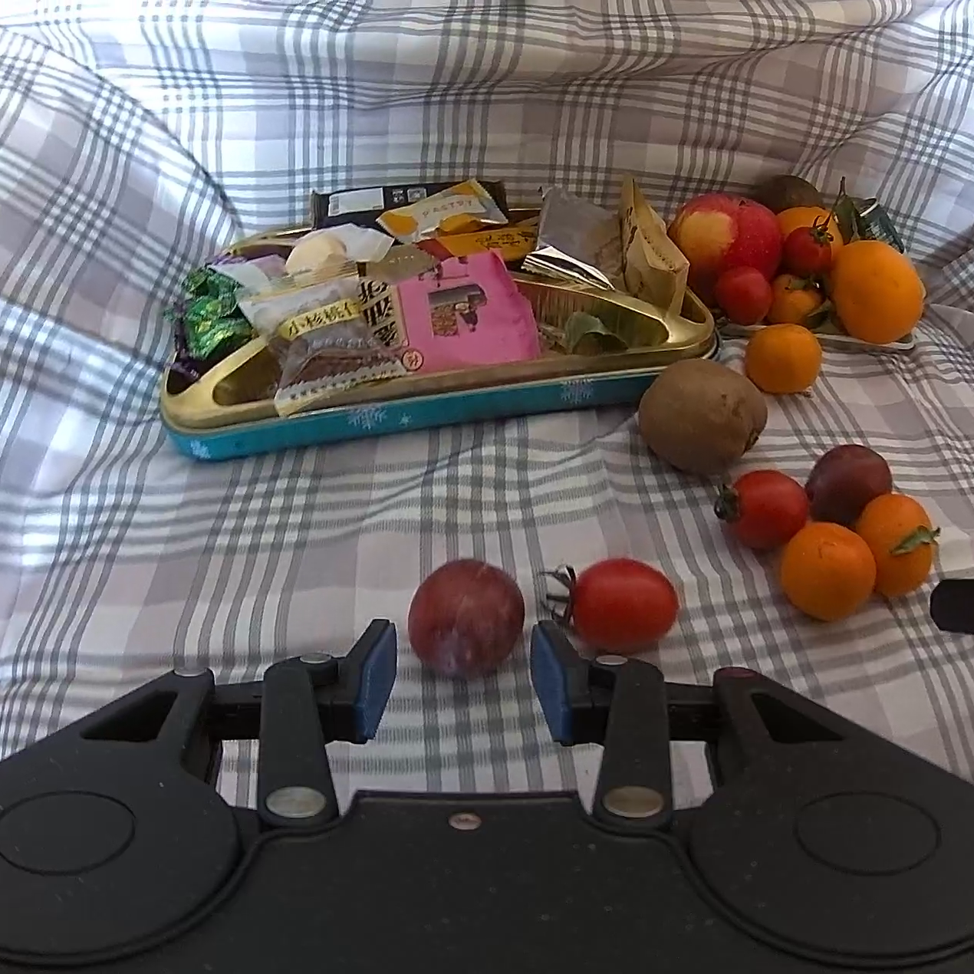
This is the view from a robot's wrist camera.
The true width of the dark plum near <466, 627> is 3.9 centimetres.
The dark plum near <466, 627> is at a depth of 17.6 centimetres.
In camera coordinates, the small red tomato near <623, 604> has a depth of 18.0 centimetres.
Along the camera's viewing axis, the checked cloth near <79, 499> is 25.3 centimetres out.
